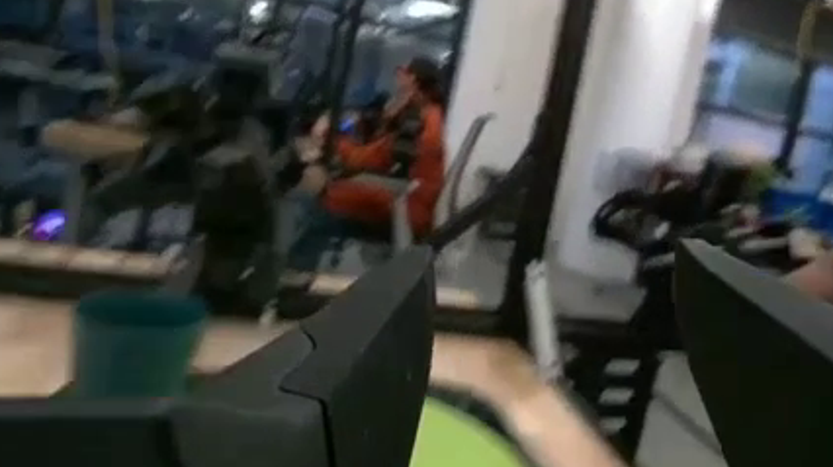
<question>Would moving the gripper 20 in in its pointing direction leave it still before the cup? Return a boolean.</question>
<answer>false</answer>
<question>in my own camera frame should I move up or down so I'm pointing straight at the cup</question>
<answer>down</answer>
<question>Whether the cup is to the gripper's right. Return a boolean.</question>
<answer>false</answer>
